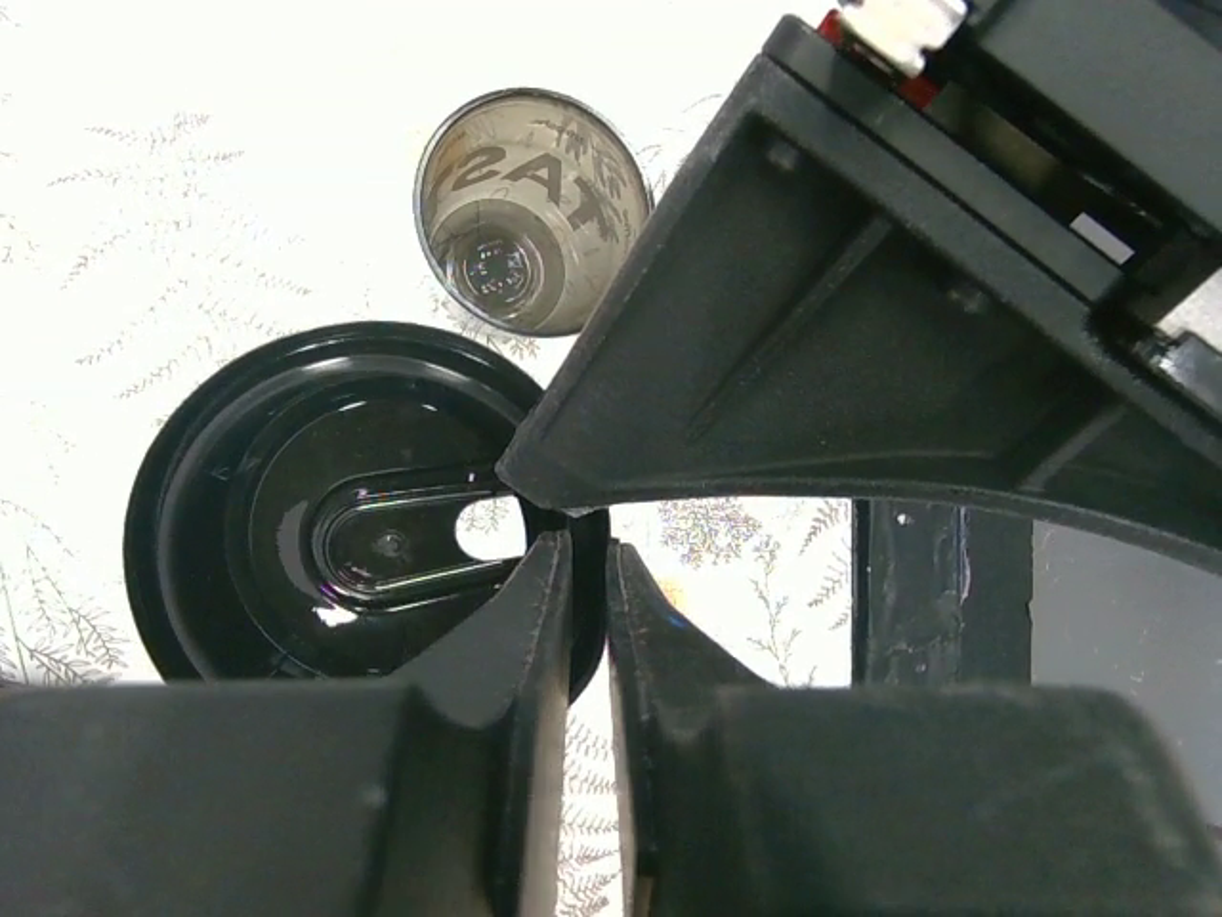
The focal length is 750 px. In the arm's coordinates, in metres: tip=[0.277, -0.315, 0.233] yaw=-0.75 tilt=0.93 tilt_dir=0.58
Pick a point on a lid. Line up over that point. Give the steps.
Lid: pixel (302, 488)
Going straight down, the gripper lands at: (589, 556)
Gap right in the picture ~ -0.055 m
Gap up in the picture ~ 0.013 m
Picture right, in the arm's axes = (cos(yaw), sin(yaw)) = (cos(-0.75), sin(-0.75)) = (0.732, -0.682)
Picture up, in the arm's axes = (-sin(yaw), cos(yaw)) = (0.682, 0.732)
Move = gap right * picture right + gap up * picture up = -0.055 * (0.732, -0.682) + 0.013 * (0.682, 0.732) = (-0.031, 0.047) m
New position = tip + move = (0.277, -0.315) + (-0.031, 0.047) = (0.246, -0.268) m
Length of the move = sqrt((-0.031)**2 + 0.047**2) = 0.056 m
Lined up already (within 0.02 m)? 0.056 >= 0.02, so no
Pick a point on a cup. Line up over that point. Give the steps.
Cup: pixel (531, 191)
Going straight down, the gripper lands at: (589, 556)
Gap right in the picture ~ 0.028 m, ignoring height (the point only appears left of the landing spot because of the viewpoint)
Gap up in the picture ~ 0.143 m
Picture right, in the arm's axes = (cos(yaw), sin(yaw)) = (cos(-0.75), sin(-0.75)) = (0.732, -0.682)
Picture up, in the arm's axes = (-sin(yaw), cos(yaw)) = (0.682, 0.732)
Move = gap right * picture right + gap up * picture up = 0.028 * (0.732, -0.682) + 0.143 * (0.682, 0.732) = (0.118, 0.086) m
New position = tip + move = (0.277, -0.315) + (0.118, 0.086) = (0.395, -0.229) m
Length of the move = sqrt(0.118**2 + 0.086**2) = 0.146 m
Lined up already (within 0.02 m)? 0.146 >= 0.02, so no
